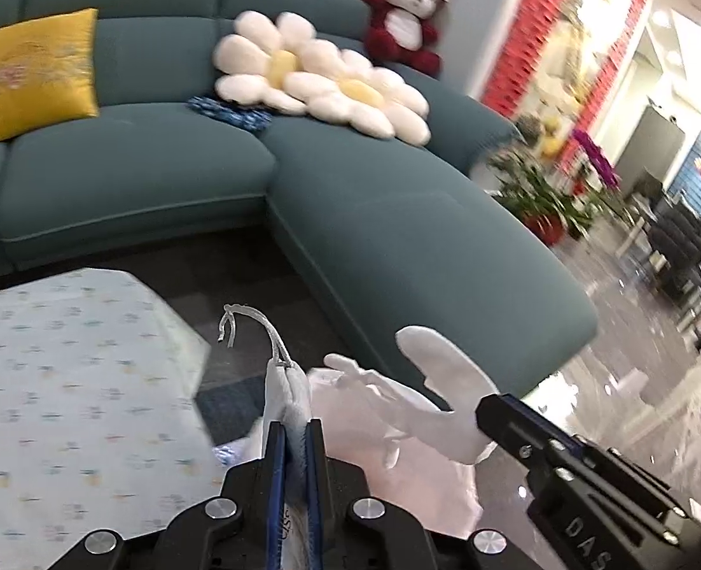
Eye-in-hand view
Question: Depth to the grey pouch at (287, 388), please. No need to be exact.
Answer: About 12 cm

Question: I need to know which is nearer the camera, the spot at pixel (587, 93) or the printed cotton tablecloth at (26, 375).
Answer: The printed cotton tablecloth at (26, 375)

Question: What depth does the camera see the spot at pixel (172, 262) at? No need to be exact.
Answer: About 111 cm

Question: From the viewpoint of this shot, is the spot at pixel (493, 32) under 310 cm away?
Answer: Yes

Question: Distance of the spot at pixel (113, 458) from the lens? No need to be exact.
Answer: About 29 cm

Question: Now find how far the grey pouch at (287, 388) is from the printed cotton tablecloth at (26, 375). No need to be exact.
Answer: About 39 cm

